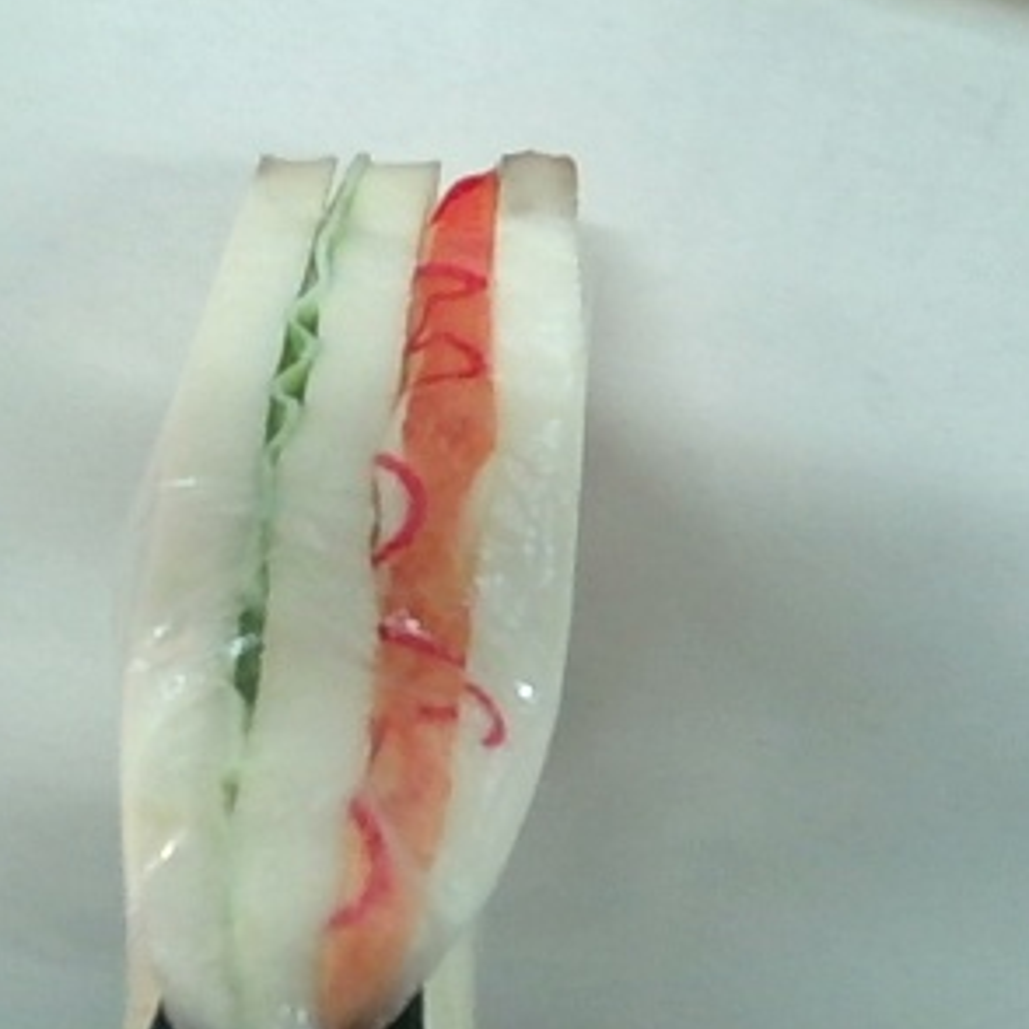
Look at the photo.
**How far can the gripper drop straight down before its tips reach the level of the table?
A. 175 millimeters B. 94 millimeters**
B

